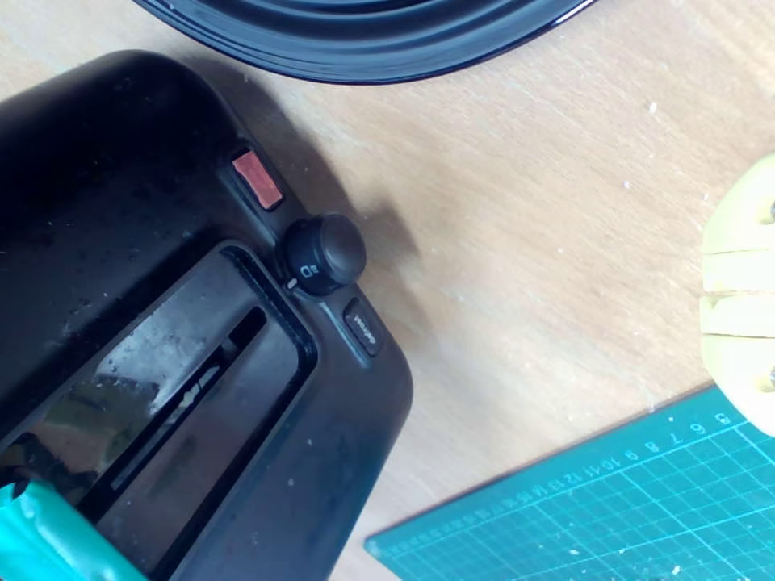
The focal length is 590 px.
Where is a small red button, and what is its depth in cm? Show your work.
Position in the image: (248, 166)
Opposite edges: (241, 155), (275, 204)
Size in pixels = √((275 - 241)² + (204 - 155)²) = 60 px
Physical size ≈ 2.6 cm
Depth = focal length · physical size / size in pixels = 590 · 2.6 / 60 = 25.6 cm
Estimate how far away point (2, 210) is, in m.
0.20
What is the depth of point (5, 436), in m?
0.17
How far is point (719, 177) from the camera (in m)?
0.25
